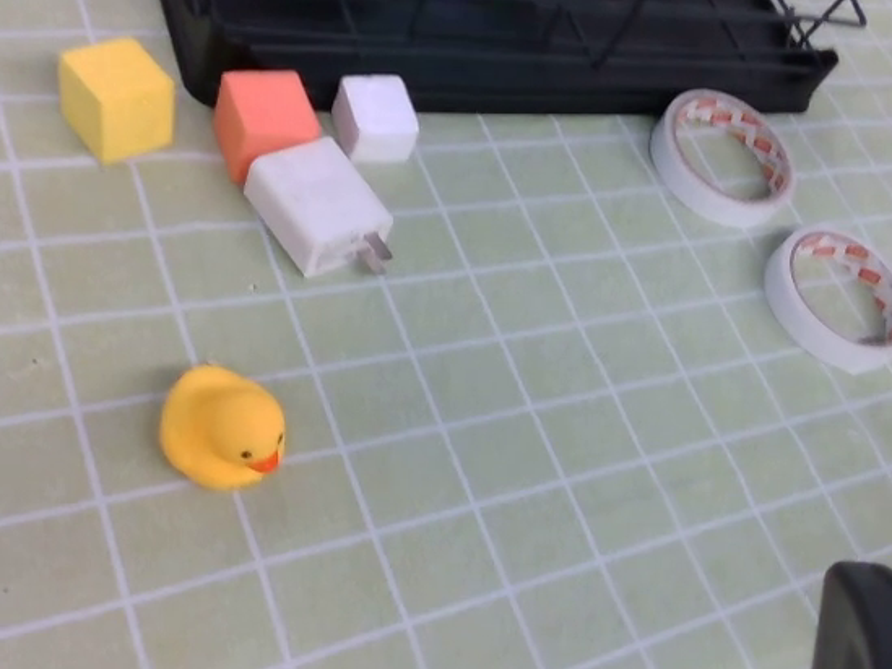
<question>If the goal is to get the yellow duck nearer the photo's vertical midline, should I tap its right or left side?</question>
<answer>left</answer>
<question>If this photo were rotated 360 degrees, which side would the yellow duck be on, right or left?</question>
<answer>left</answer>
<question>Measured horizontally, which side edge of the photo is a shorter distance from the orange block near (x=265, y=114): left or right?</question>
<answer>left</answer>
<question>Is the horizontal gap from the orange block near (x=265, y=114) to the right edge bigger than half the image width?</question>
<answer>yes</answer>
<question>Suppose the wrist-camera picture is spun 180 degrees. Of the orange block near (x=265, y=114) or the yellow duck, which ends up closer to the image's top?</question>
<answer>the yellow duck</answer>
